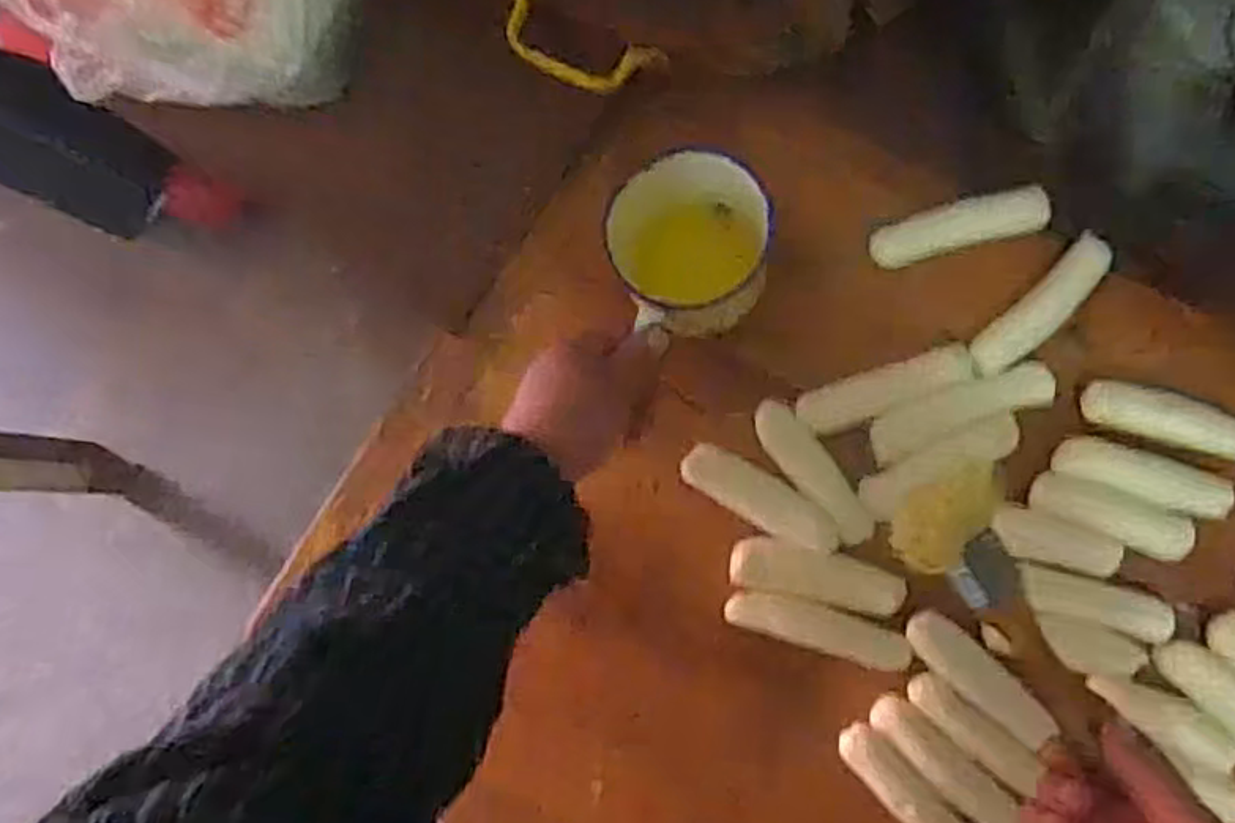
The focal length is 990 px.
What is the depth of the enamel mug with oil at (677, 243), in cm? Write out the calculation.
Opposite edges: (688, 149), (688, 337)
Real size: about 11.4 cm
Size in the image = 337 - 149 = 188 px
Depth = focal length * real size / size in the image = 990 * 11.4 / 188 = 60.0 cm
